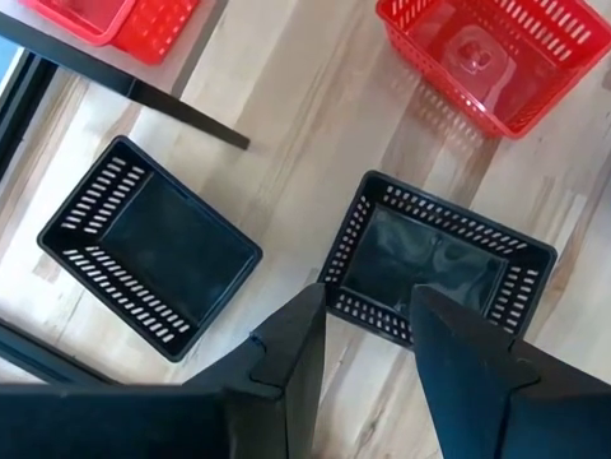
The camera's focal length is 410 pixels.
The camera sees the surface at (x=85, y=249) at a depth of 38.1 cm.
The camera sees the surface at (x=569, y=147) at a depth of 34.8 cm.
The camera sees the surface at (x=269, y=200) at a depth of 38.3 cm.
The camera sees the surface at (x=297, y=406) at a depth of 6.3 cm.
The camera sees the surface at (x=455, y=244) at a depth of 35.4 cm.
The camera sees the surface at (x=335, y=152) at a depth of 37.7 cm.
